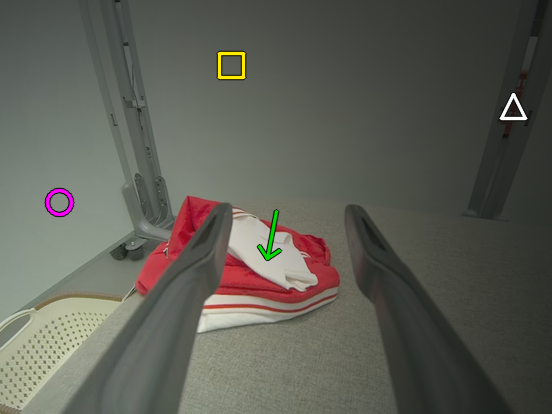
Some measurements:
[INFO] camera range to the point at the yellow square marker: 74 centimetres
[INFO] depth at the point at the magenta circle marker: 71 centimetres
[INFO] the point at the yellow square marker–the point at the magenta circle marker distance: 57 centimetres
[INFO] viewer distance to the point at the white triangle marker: 59 centimetres
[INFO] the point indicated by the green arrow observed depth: 30 centimetres
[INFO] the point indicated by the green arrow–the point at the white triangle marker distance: 66 centimetres
